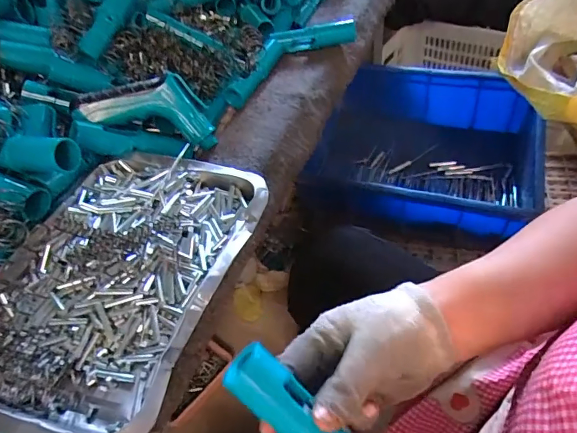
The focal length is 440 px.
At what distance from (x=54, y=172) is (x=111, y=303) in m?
0.136

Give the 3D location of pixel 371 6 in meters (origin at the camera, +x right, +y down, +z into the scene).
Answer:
(0.141, -0.355, 0.737)

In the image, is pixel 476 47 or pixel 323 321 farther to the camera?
pixel 476 47

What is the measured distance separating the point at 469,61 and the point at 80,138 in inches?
52.65

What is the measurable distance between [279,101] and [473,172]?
0.477 m

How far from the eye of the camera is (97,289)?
1.121 feet

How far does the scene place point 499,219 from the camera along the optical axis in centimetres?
67.1

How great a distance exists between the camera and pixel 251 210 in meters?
0.383

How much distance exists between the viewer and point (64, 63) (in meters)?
0.479

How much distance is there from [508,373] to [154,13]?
0.590 m

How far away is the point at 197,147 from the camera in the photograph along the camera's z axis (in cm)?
49.7

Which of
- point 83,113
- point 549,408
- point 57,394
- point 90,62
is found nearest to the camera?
point 549,408

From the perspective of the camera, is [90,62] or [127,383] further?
[90,62]

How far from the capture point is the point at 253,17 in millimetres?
637

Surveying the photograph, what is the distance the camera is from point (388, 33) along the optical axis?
1.327 m

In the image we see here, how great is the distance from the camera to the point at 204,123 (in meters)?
0.481

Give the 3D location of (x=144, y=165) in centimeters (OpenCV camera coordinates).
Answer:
(-14.0, -5.0, 43.7)

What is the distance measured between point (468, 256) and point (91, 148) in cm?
62.4

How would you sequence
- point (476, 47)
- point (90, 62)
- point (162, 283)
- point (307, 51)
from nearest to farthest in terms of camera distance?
point (162, 283), point (90, 62), point (307, 51), point (476, 47)

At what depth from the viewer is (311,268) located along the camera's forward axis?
58.7cm

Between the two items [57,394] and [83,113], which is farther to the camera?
[83,113]

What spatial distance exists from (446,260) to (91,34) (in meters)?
0.635

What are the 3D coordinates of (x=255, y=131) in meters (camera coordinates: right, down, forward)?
(-0.038, -0.097, 0.503)
